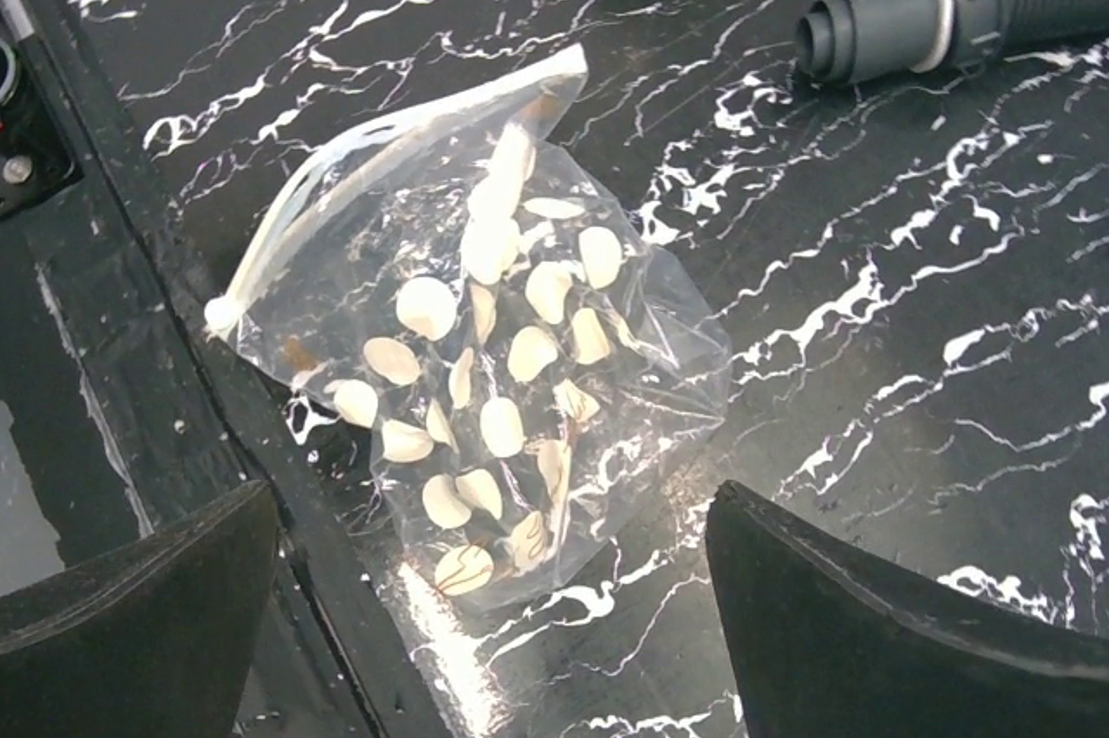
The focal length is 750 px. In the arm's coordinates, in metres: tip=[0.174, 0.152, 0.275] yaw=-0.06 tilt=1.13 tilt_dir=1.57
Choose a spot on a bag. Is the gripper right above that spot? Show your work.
Bag: pixel (454, 295)
Spot straight below the gripper: (545, 549)
Offset right in the picture ≈ -0.036 m
Offset up in the picture ≈ 0.108 m
Picture right, in the arm's axes = (cos(yaw), sin(yaw)) = (cos(-0.06), sin(-0.06)) = (0.998, -0.060)
Picture up, in the arm's axes = (-sin(yaw), cos(yaw)) = (0.060, 0.998)
Move = offset right × picture right + offset up × picture up = -0.036 × (0.998, -0.060) + 0.108 × (0.060, 0.998) = (-0.029, 0.110) m
Goal = tip + move = (0.174, 0.152) + (-0.029, 0.110) = (0.145, 0.262) m
Distance to move = √((-0.029)² + 0.110²) = 0.114 m
Lined up (within 0.02 m)? 0.114 ≥ 0.02, so no
